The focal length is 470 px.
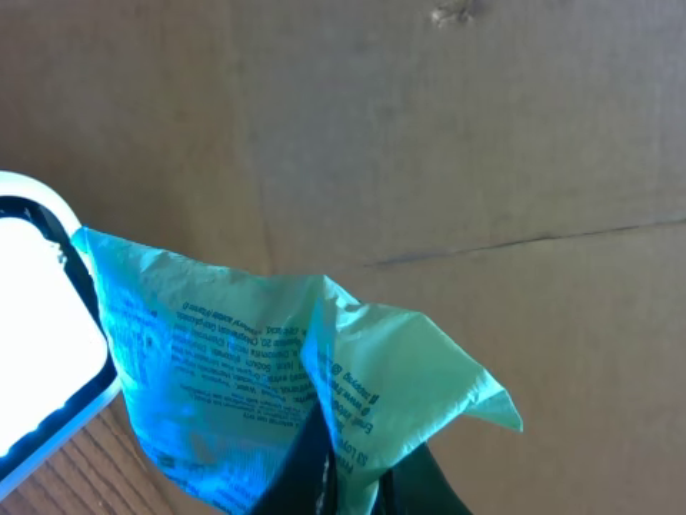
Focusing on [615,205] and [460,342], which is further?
[460,342]

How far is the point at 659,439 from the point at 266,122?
0.835ft

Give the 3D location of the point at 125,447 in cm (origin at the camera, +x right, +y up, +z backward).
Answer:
(-12.7, -11.0, -27.3)

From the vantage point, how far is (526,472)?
26.7 cm

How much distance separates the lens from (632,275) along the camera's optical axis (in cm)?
20.1

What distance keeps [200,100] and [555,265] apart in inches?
6.75

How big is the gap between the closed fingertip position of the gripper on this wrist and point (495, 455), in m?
0.21

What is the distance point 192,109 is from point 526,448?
24.8 centimetres

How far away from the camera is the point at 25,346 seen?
0.14m

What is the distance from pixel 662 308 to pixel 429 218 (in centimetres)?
11.4

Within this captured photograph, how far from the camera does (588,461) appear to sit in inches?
9.98

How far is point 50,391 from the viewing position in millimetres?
140

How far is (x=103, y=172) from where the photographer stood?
221 mm

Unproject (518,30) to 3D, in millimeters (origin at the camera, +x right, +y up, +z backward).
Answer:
(65, 84, -169)

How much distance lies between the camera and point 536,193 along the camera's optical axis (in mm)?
193

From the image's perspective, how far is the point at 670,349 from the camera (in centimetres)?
21.3

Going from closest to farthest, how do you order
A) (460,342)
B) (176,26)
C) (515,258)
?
(176,26) < (515,258) < (460,342)

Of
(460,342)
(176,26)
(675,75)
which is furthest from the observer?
(460,342)

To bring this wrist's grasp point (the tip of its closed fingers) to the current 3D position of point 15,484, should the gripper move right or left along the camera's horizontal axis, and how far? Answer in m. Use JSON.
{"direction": "left", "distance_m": 0.093}

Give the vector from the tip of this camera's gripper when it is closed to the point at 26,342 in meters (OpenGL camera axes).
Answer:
(-0.094, 0.010, -0.041)

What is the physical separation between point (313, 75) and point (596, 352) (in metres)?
0.18

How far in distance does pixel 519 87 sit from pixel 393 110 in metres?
0.05

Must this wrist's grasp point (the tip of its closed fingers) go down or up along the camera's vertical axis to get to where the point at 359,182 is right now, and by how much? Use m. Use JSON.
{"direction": "up", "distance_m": 0.068}

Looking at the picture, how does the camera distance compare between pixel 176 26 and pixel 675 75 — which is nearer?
pixel 675 75

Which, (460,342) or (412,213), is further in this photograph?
(460,342)

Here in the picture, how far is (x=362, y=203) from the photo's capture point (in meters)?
0.21

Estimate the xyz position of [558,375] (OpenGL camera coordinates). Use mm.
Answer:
(110, -60, -233)
